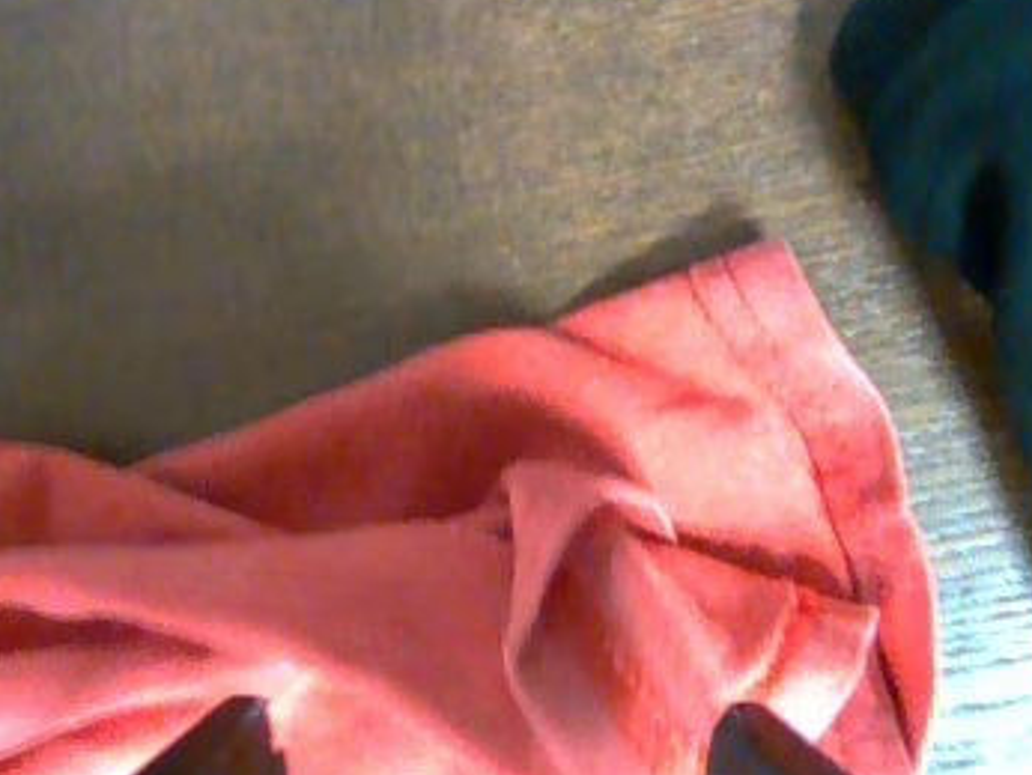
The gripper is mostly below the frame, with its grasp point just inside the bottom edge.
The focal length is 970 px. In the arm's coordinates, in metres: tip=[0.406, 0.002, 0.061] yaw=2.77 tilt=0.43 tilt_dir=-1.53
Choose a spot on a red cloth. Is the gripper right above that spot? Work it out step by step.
Red cloth: pixel (553, 543)
Spot straight below the gripper: (539, 641)
Gap right in the picture ≈ 0.002 m
Gap up in the picture ≈ 0.012 m
Picture right, in the arm's axes = (cos(yaw), sin(yaw)) = (cos(2.77), sin(2.77)) = (-0.932, 0.363)
Picture up, in the arm's axes = (-sin(yaw), cos(yaw)) = (-0.363, -0.932)
Move = gap right * picture right + gap up * picture up = 0.002 * (-0.932, 0.363) + 0.012 * (-0.363, -0.932) = (-0.006, -0.010) m
Target = tip + move = (0.406, 0.002) + (-0.006, -0.010) = (0.400, -0.008) m
Length of the move = sqrt((-0.006)^2 + (-0.010)^2) = 0.012 m
Lined up (within 0.02 m)? 0.012 < 0.02, so yes
